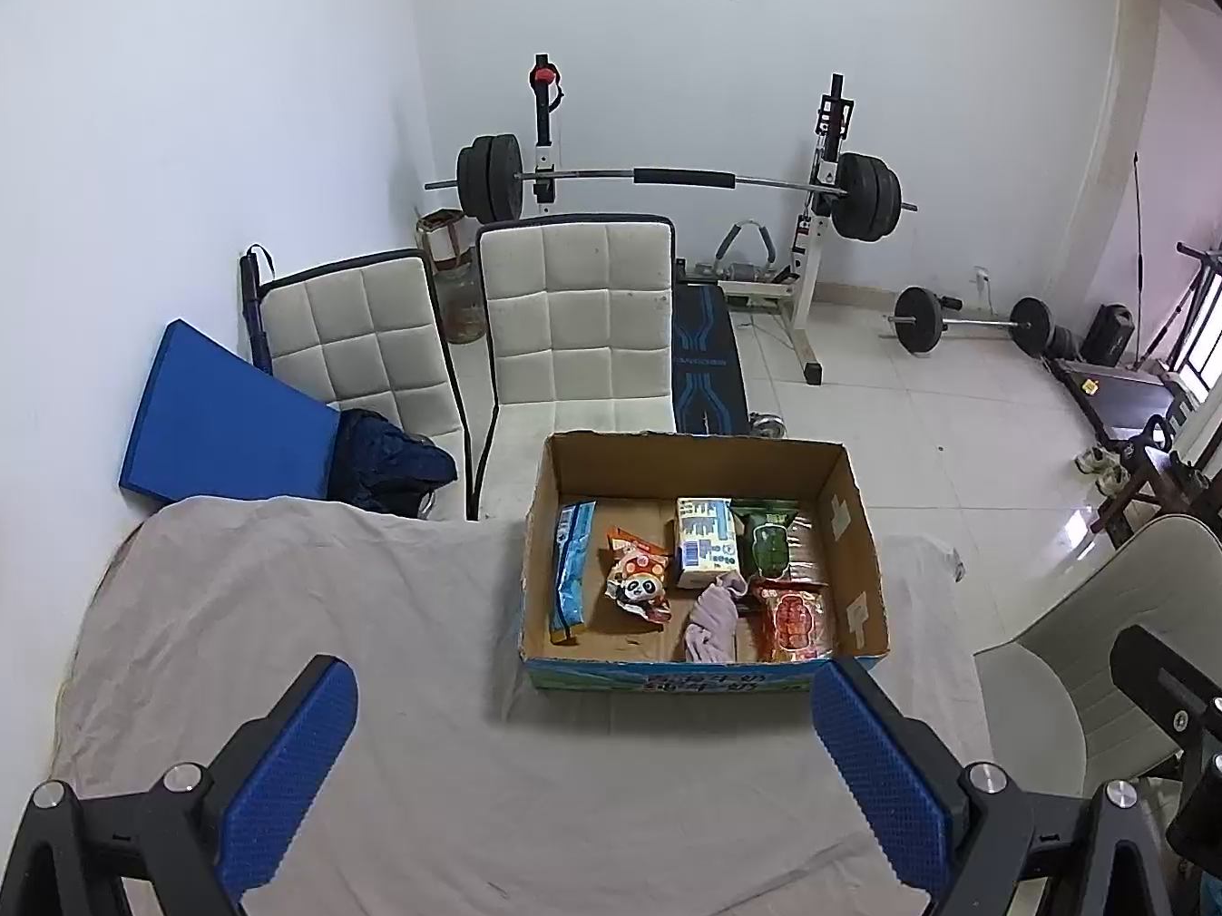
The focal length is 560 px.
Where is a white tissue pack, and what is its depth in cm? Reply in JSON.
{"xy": [704, 550], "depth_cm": 56.7}
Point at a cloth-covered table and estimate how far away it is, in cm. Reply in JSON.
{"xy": [395, 696], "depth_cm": 52.0}
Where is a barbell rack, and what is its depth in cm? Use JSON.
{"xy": [668, 178], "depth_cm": 157.3}
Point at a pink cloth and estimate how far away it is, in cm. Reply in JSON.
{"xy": [714, 619], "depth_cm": 52.5}
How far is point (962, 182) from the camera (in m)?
1.623
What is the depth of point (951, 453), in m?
1.633
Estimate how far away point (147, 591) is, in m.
0.569
